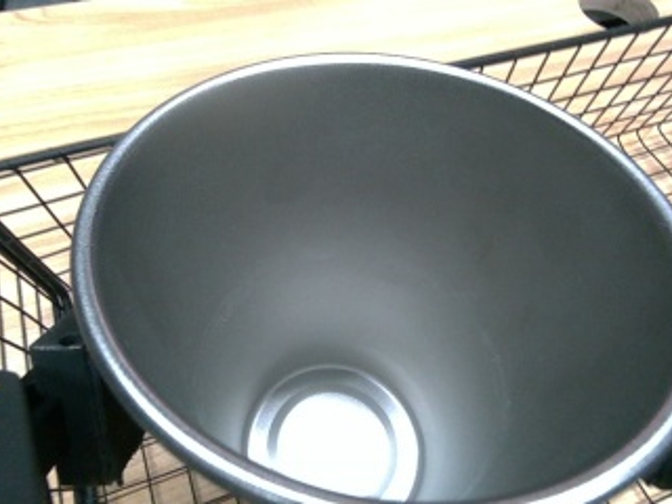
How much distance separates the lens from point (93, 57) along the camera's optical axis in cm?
23.5

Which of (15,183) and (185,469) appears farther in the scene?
(15,183)

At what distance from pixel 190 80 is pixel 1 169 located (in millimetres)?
138

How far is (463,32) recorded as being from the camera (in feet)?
0.881

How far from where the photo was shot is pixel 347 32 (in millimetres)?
260

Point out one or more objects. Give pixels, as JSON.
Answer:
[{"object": "steel cup", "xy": [395, 284]}]

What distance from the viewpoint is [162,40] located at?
0.245 metres

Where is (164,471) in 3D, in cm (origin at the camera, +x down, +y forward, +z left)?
(7.3, 14.9, 5.7)

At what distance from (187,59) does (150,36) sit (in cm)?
2.9

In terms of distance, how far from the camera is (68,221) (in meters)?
0.190

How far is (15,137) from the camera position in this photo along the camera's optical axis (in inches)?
8.16

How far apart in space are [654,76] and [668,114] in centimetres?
5.2

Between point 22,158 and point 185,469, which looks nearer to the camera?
point 22,158

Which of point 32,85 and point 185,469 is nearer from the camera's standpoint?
point 185,469

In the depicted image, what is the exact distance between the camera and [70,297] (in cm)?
16.8

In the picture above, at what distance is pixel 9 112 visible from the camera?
0.214m

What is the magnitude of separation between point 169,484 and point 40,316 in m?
0.081

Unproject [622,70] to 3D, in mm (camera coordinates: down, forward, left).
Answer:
(-104, 267, -164)
